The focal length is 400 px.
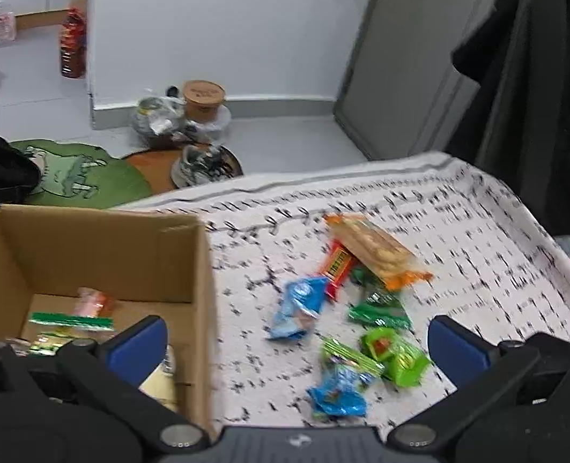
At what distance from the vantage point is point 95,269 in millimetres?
267

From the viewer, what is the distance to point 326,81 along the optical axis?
4.797ft

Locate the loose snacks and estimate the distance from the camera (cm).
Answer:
(383, 312), 31.8 cm

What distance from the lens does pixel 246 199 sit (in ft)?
1.33

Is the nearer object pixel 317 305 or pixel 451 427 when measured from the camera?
pixel 451 427

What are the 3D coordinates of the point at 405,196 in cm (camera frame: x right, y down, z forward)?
(14.0, -4.0, 44.9)

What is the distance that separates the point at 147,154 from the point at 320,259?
0.94 m

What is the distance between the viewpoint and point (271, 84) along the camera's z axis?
139.4 cm

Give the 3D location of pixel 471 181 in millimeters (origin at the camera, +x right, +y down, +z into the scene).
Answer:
(247, -66, 486)

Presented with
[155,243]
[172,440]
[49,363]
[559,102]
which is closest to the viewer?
[172,440]

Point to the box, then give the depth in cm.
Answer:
[88,252], 25.4 cm

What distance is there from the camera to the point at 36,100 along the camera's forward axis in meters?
1.25

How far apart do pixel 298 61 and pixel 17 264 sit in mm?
1303

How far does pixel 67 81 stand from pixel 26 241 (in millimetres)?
1467

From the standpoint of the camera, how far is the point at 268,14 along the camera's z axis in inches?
46.38

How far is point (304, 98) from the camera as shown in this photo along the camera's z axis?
1.47 meters

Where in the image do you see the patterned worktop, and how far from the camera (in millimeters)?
[490,230], 433 millimeters

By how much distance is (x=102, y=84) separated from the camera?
1.14 metres

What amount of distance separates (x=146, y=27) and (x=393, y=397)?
3.962 feet

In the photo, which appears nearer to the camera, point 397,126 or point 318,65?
point 397,126
